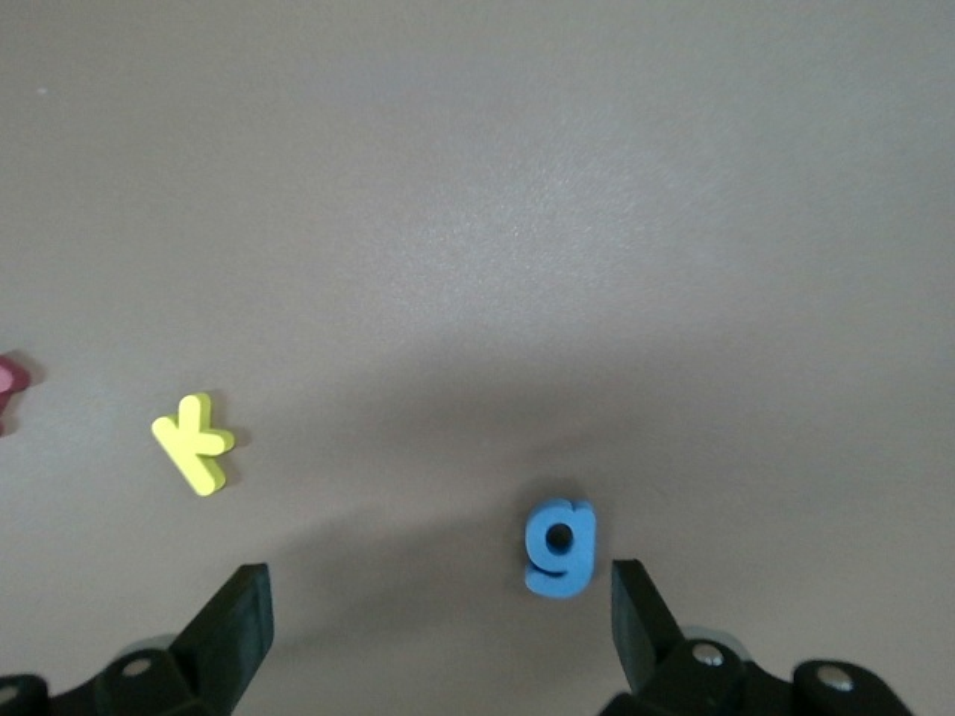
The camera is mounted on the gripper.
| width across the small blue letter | 2.3cm |
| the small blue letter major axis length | 3.4cm |
